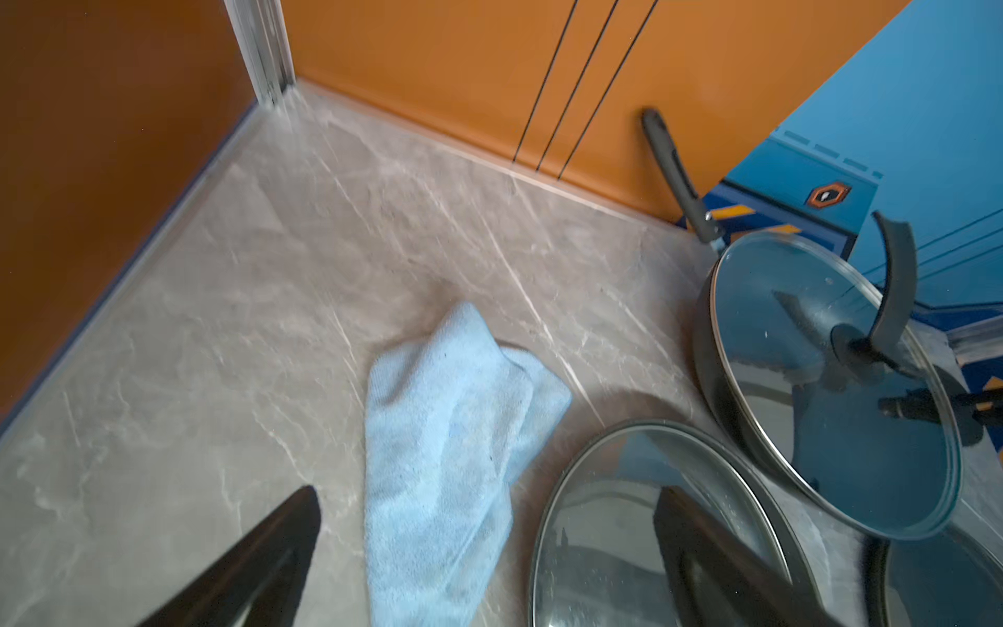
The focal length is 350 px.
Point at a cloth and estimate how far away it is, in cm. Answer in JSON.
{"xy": [434, 462], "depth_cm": 30.0}
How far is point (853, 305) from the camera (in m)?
0.455
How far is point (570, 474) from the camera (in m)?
0.310
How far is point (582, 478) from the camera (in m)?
0.330
